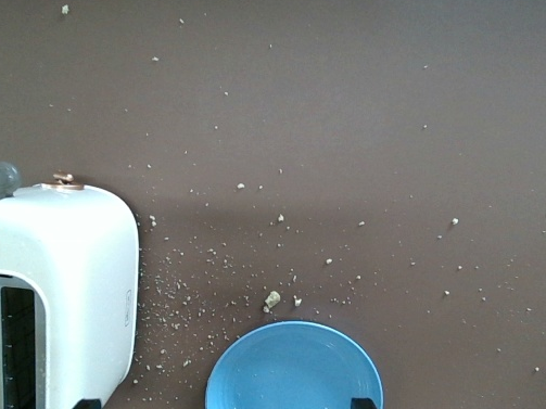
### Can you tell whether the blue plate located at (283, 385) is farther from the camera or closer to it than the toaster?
farther

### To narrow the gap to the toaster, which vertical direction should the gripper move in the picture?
up

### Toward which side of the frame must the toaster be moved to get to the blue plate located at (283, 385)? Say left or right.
right

